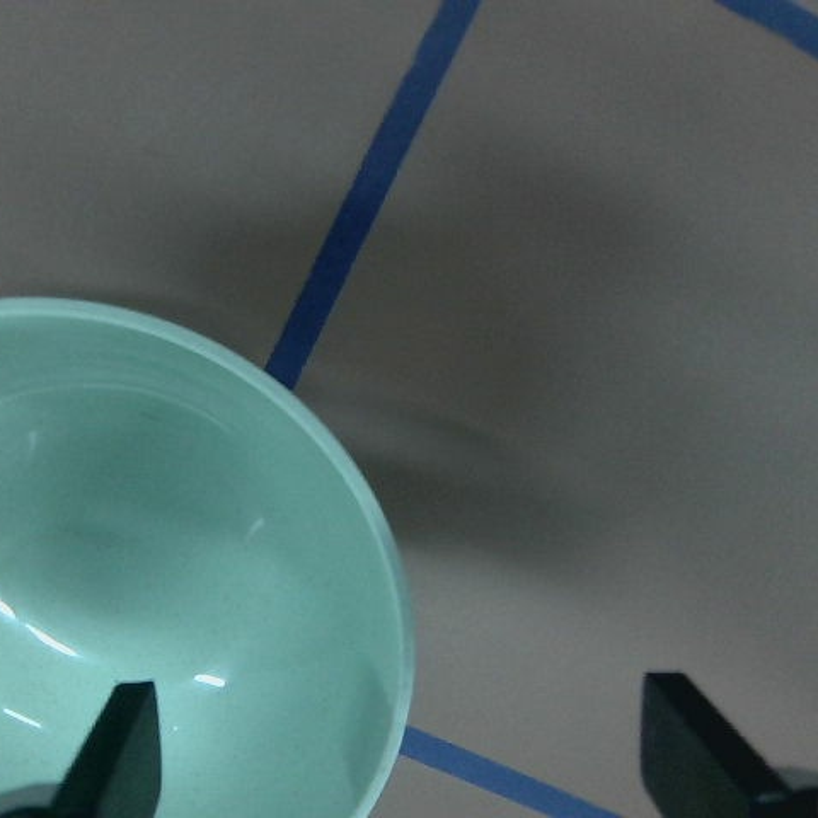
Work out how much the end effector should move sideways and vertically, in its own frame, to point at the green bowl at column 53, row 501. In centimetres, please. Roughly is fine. Move 9 centimetres left and 3 centimetres up.
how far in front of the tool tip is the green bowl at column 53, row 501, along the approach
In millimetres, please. I'd say 54 millimetres.
